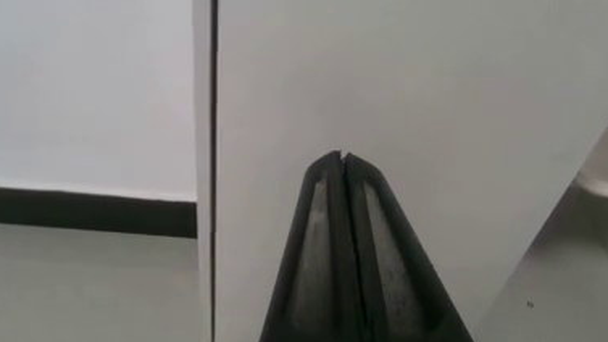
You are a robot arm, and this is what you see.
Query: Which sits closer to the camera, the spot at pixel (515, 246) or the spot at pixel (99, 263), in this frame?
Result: the spot at pixel (515, 246)
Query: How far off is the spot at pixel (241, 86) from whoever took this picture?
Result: 32.8 centimeters
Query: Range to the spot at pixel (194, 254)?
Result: 85.4 centimeters
